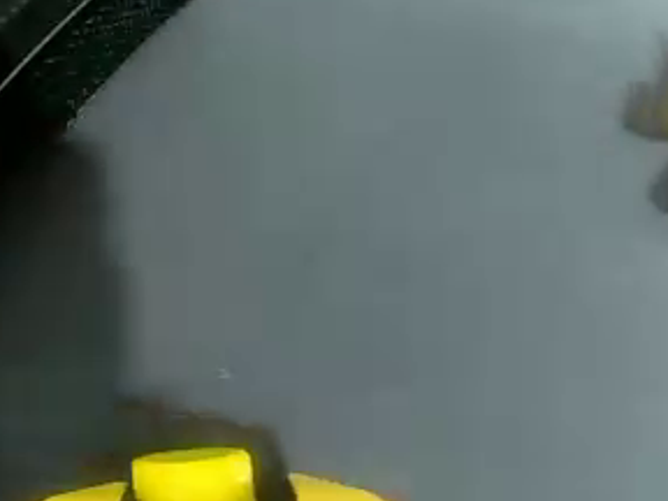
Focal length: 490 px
The spot at pixel (369, 444) lies at roughly 130 millimetres from the camera.
The depth of the spot at pixel (158, 31) is 158 millimetres.
Taking depth into account, the spot at pixel (534, 311) and the spot at pixel (550, 483) are 57 millimetres apart.
